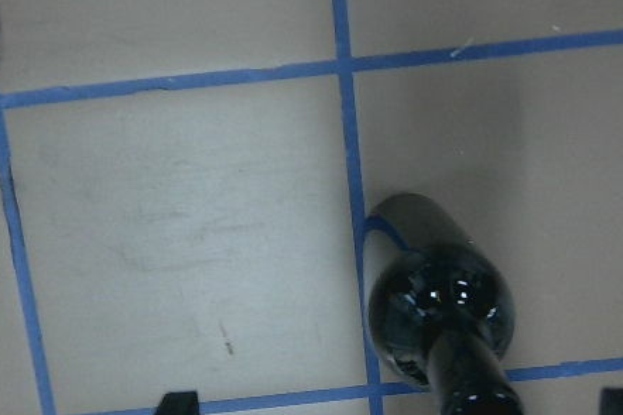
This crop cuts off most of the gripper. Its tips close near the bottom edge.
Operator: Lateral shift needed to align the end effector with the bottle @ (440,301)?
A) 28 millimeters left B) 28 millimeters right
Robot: B
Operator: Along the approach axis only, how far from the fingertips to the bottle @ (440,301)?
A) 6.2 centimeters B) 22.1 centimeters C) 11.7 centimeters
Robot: C
